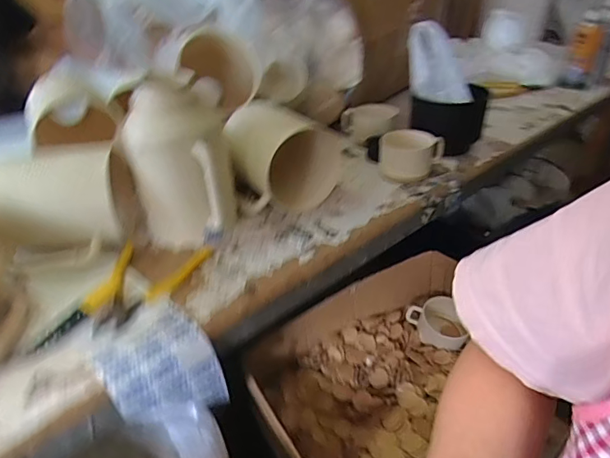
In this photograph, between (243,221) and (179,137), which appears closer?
(179,137)

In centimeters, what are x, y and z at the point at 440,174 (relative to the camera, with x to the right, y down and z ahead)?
(24.2, -9.6, 79.8)

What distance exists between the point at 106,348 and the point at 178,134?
26.1 centimetres

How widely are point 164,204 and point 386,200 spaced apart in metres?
0.345

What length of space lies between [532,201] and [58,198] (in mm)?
1345

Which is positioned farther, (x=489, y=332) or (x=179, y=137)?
(x=179, y=137)

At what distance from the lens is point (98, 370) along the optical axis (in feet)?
1.478

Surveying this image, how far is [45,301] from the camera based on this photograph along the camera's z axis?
57.1 cm

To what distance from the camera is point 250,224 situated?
692 millimetres

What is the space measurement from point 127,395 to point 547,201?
1411mm

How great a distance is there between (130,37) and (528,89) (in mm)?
1105

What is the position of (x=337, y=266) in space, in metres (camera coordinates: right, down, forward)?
(0.045, 0.053, 0.628)

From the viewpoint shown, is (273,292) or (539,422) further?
(273,292)

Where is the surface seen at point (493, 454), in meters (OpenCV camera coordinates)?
(0.138, 0.165, 0.329)

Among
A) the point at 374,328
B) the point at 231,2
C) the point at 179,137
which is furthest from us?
the point at 231,2

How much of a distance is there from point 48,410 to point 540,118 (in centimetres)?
108.1

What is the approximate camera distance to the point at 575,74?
3.899 ft

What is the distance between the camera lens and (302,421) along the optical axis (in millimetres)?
697

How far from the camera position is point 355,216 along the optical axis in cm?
69.0

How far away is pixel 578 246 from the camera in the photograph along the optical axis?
0.832 ft

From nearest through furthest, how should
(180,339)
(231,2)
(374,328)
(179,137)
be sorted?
1. (180,339)
2. (179,137)
3. (374,328)
4. (231,2)

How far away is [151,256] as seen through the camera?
25.02 inches

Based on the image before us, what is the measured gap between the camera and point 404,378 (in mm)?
725
